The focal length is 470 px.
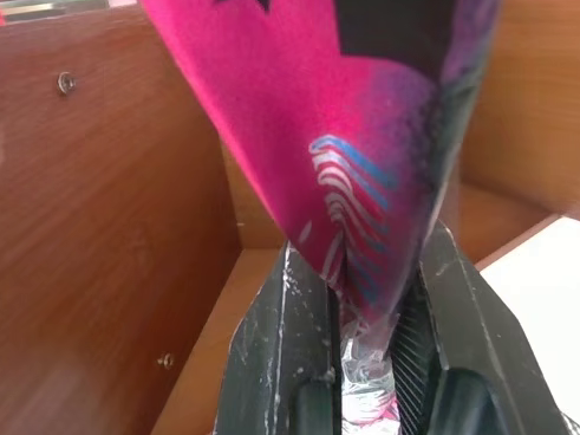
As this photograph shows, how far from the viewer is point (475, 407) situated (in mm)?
60

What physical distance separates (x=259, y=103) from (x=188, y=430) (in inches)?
8.88

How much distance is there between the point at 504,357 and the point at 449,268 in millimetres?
15

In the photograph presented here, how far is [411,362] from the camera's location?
0.225 ft

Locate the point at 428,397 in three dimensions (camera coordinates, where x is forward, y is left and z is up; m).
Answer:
(0.064, -0.019, -0.025)

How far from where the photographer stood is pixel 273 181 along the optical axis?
2.36 inches

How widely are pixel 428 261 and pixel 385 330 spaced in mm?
12

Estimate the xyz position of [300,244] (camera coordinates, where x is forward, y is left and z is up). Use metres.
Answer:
(0.063, -0.001, -0.004)

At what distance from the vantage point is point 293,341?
0.063 meters

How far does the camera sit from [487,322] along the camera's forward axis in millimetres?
64

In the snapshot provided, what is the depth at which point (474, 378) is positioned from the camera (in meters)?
0.059

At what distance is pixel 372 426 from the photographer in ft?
0.304

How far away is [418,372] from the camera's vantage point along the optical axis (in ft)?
0.218

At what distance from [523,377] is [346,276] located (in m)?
0.026

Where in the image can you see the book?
[324,93]
